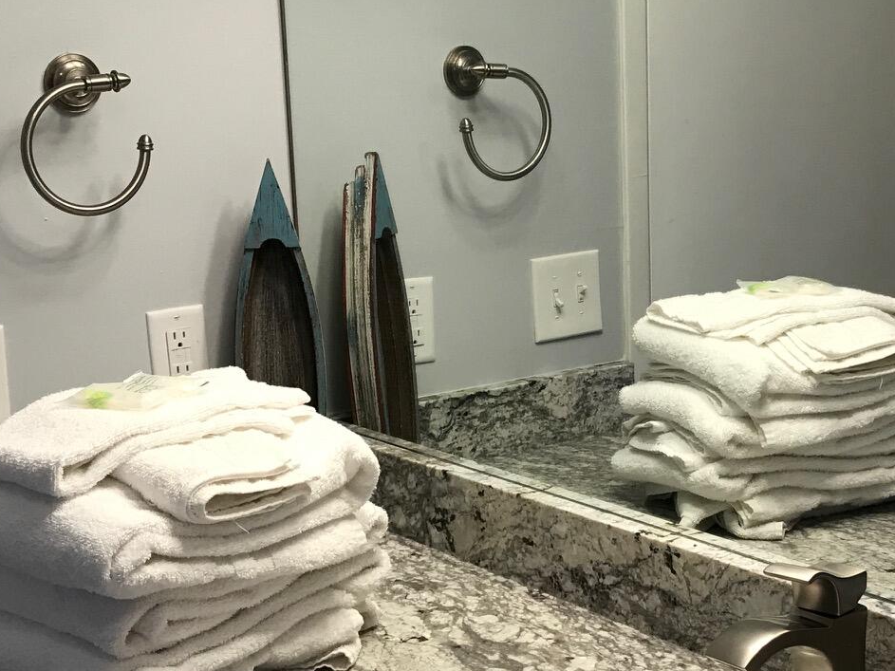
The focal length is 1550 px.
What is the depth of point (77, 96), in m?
1.730
